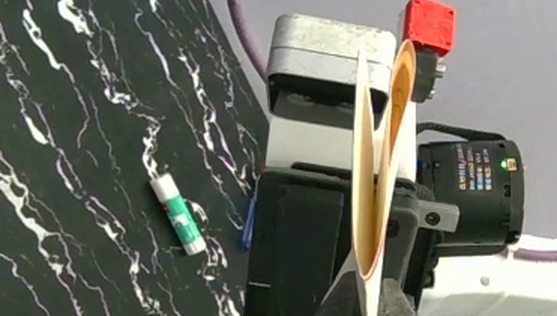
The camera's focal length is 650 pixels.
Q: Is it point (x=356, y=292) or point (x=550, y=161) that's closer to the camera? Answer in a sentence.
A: Pretty sure it's point (x=356, y=292).
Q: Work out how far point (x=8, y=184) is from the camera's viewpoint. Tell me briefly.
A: Somewhere near 51.2 centimeters.
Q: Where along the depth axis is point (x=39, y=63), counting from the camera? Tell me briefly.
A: Roughly 57.4 centimeters.
